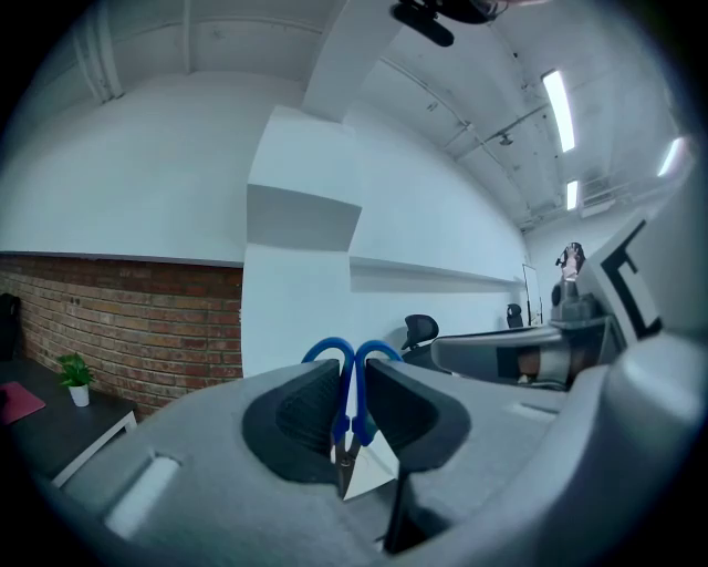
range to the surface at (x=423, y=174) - 49 inches
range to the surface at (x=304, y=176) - 20 inches
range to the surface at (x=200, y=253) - 19 inches
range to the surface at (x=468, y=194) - 66 inches
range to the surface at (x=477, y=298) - 62 inches
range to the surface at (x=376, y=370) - 4 inches
